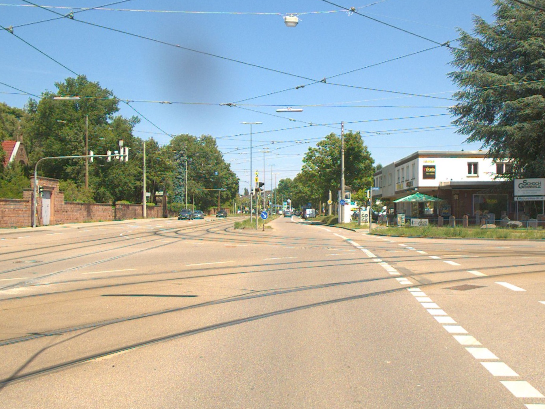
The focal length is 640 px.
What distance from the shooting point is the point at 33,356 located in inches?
268

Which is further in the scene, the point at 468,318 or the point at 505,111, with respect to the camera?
the point at 505,111

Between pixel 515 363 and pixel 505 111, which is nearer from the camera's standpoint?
pixel 515 363

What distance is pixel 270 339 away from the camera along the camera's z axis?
777cm

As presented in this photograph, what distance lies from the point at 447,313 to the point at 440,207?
4695 cm

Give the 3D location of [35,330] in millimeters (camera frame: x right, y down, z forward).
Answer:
(-3036, 1544, 8375)

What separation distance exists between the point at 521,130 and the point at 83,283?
1531 inches

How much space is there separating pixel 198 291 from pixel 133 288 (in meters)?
1.37

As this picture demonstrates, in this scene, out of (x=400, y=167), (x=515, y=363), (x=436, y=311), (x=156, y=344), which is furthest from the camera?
(x=400, y=167)

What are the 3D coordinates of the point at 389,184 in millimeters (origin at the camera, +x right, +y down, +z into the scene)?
(14470, -2284, 77887)

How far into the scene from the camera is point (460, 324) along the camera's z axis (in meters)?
8.73

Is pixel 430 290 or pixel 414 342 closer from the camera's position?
pixel 414 342

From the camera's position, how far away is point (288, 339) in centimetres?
778

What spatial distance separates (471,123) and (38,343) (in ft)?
142

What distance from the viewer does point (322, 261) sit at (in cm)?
1989

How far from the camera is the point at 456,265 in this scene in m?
18.0

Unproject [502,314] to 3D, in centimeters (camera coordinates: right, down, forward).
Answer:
(350, 159, 952)

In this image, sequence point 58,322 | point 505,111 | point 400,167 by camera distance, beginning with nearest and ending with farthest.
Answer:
point 58,322 → point 505,111 → point 400,167

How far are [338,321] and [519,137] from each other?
40.6 metres

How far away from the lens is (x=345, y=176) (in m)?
77.3

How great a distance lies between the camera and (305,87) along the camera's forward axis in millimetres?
20423

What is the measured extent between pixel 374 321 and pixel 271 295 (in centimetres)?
328

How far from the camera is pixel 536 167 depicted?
47906mm
